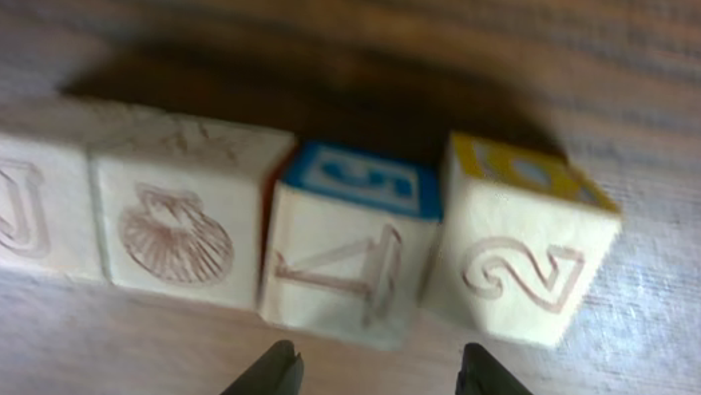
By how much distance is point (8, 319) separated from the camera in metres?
0.138

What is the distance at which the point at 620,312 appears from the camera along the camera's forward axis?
0.367ft

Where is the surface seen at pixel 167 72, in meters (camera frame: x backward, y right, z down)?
(-0.102, -0.041, -0.028)

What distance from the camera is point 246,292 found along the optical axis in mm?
86

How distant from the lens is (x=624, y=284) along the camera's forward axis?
10.9 cm

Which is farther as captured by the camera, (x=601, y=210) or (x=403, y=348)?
(x=403, y=348)

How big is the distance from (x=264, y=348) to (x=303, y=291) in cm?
5.7

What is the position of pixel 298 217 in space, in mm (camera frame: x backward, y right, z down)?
(-78, -9, 4)

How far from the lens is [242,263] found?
8.3 cm

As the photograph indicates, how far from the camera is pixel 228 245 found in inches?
3.23

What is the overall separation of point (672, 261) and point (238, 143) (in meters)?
0.109

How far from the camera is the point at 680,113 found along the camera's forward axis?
0.091 metres

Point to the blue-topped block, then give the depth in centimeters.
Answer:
(347, 267), 8.0 centimeters

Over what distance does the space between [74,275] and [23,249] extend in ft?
0.034

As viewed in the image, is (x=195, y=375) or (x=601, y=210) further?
(x=195, y=375)

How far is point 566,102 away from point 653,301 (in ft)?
0.200

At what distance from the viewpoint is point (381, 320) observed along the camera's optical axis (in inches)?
3.31

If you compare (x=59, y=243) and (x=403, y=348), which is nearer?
(x=59, y=243)
